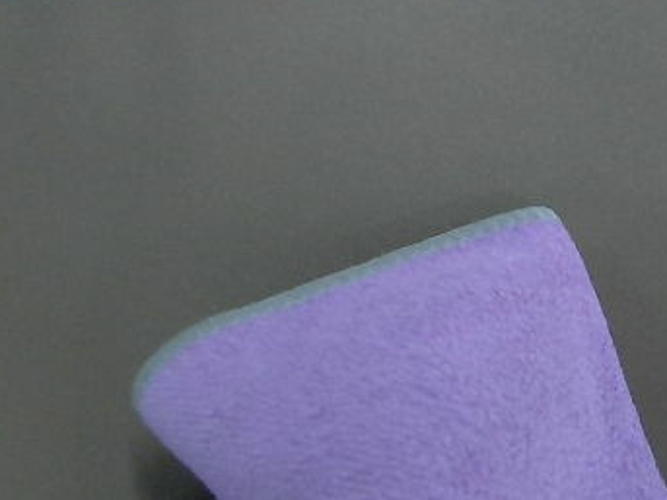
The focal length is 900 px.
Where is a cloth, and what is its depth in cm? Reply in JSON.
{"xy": [421, 425], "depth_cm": 19.2}
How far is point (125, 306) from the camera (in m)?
0.252
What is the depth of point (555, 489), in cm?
19.7
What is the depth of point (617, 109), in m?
0.267
